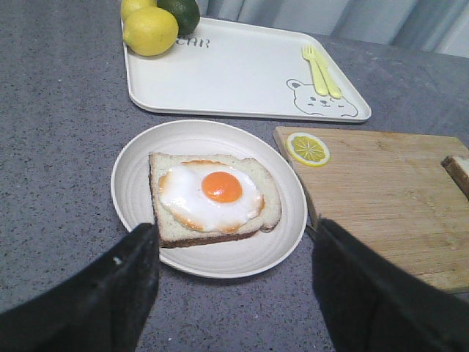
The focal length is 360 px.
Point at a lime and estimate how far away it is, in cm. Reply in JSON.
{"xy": [186, 12], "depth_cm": 54.3}
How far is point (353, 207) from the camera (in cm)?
40.7
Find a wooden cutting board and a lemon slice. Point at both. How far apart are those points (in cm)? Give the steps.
Wooden cutting board: at (385, 186), depth ≈ 44.6 cm
Lemon slice: at (305, 147), depth ≈ 45.5 cm
Difference across the image ≈ 10.8 cm
Depth difference = 45.5 - 44.6 = 0.9 cm
Total distance = sqrt(difference across the image^2 + depth difference^2) = sqrt(10.8^2 + 0.9^2) = 10.8 cm
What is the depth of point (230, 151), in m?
0.418
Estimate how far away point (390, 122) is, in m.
0.589
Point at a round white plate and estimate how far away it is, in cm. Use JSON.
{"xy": [246, 257], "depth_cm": 33.3}
